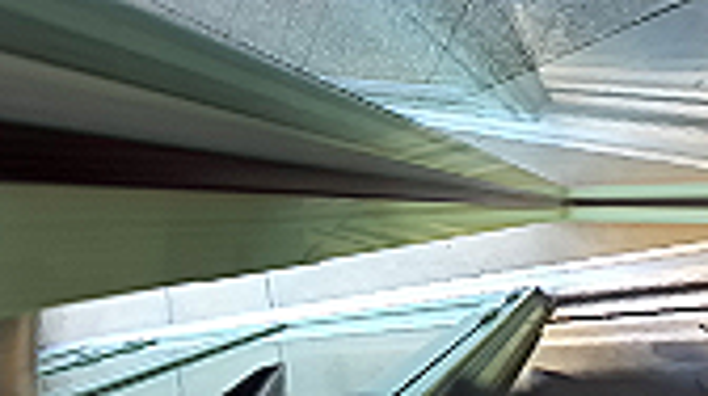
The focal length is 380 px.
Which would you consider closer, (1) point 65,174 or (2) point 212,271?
(1) point 65,174

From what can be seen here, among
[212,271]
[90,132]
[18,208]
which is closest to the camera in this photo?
[18,208]

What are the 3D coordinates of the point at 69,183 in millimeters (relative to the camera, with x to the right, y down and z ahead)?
(-80, -4, 107)

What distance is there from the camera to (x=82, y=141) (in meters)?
0.113

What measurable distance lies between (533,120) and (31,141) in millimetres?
992

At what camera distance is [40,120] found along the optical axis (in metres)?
0.103

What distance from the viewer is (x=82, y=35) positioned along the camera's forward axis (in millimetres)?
110

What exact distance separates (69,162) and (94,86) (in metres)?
0.023

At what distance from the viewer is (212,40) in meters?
0.146

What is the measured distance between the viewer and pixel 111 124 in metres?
0.118

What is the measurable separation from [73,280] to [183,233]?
3.5 cm

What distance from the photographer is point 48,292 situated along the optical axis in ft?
0.320

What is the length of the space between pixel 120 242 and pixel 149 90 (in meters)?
0.050

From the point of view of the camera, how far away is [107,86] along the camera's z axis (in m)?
0.113

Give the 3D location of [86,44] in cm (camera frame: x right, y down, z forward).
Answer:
(-7.8, -4.5, 11.1)

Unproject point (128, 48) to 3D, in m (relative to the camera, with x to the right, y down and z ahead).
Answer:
(-0.071, -0.048, 0.120)

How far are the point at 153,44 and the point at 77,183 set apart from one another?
0.171ft

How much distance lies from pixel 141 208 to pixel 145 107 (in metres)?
0.032

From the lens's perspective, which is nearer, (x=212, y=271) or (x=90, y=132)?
(x=90, y=132)

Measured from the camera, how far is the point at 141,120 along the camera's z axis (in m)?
0.123

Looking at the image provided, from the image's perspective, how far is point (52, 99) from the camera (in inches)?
4.05

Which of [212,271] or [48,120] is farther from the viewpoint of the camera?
[212,271]

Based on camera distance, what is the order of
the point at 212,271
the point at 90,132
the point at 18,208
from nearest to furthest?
the point at 18,208
the point at 90,132
the point at 212,271
